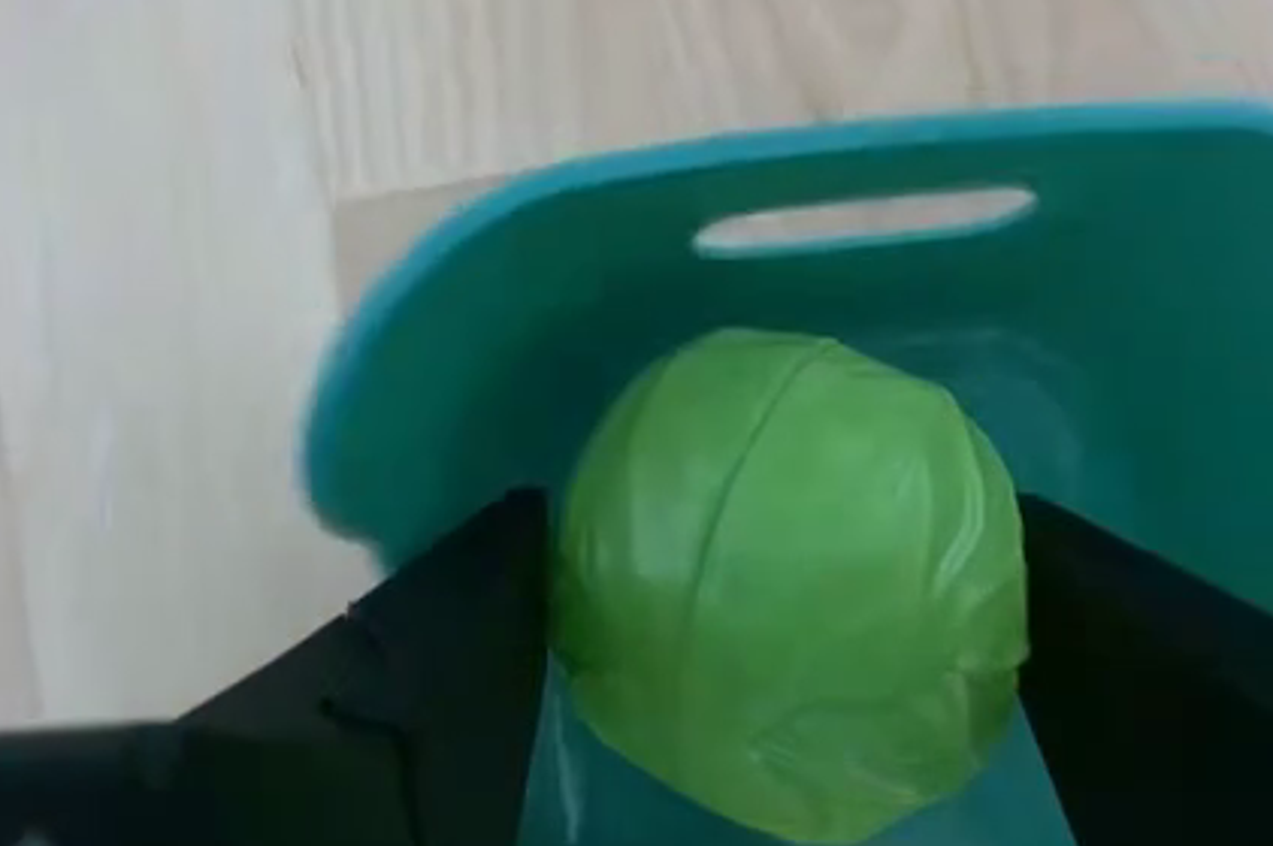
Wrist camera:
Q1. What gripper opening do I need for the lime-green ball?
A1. 1.8 inches.

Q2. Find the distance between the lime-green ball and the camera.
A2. 3.4 inches.

